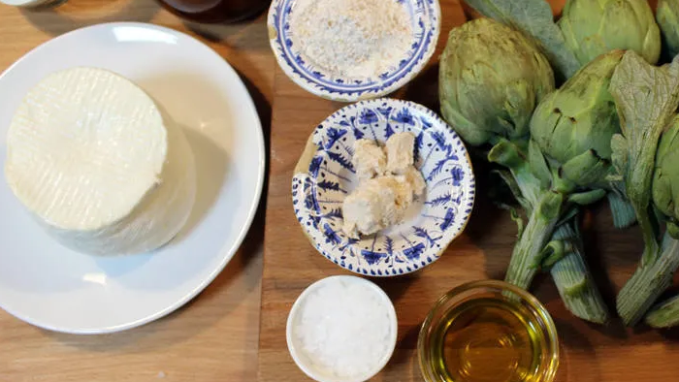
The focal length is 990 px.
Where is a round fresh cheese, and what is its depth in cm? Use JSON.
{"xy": [100, 163], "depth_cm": 58.2}
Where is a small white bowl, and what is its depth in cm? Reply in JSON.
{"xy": [339, 179], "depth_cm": 62.4}
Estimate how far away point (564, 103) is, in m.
0.573
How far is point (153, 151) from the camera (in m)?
0.582
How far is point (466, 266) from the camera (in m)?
0.629
